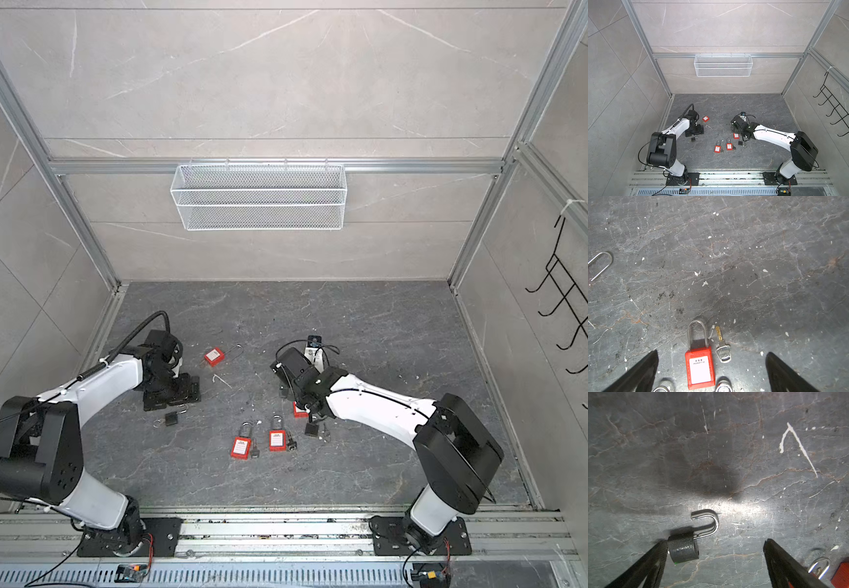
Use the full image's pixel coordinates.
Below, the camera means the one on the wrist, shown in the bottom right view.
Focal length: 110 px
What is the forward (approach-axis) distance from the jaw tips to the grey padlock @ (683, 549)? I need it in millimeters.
Around 17 mm to go.
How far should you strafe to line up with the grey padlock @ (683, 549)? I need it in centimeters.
About 3.5 cm left.
